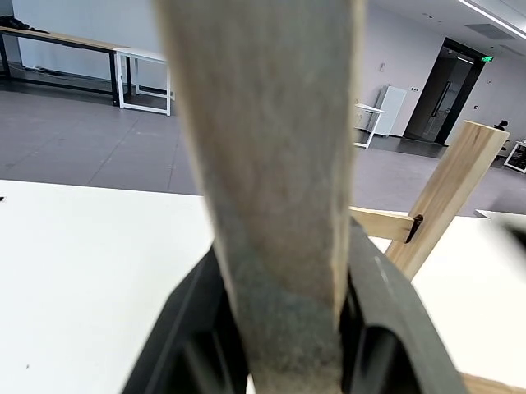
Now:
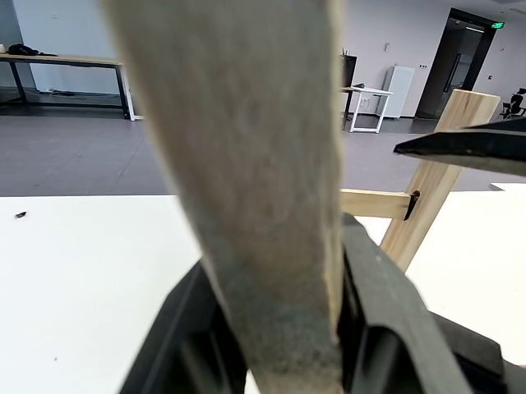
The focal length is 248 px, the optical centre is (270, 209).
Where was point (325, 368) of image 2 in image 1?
on the gripper
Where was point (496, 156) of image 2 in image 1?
moved
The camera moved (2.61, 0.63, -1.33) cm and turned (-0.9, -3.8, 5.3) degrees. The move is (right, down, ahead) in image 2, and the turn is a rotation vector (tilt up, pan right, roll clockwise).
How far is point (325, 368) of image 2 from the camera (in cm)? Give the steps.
Same point in image 1: it moves with the camera, so can't triangulate
Estimated depth ≈ 6.2 cm
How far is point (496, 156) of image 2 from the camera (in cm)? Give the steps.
Same point in image 1: it moved, so can't triangulate
Estimated depth ≈ 10.9 cm
